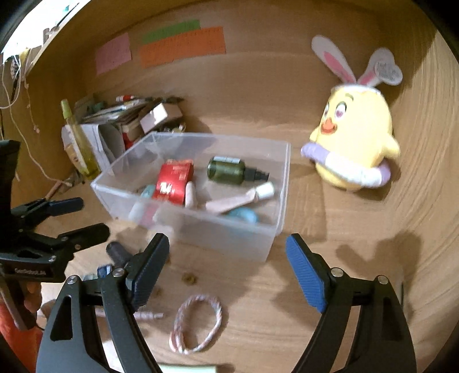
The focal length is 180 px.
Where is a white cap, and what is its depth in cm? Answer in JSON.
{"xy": [265, 190], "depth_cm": 24.7}
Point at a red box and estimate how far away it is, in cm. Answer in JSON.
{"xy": [174, 176], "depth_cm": 28.4}
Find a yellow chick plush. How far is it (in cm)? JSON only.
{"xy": [354, 128], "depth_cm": 18.3}
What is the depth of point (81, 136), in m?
0.29
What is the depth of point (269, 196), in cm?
24.8
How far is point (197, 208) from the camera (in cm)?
25.1
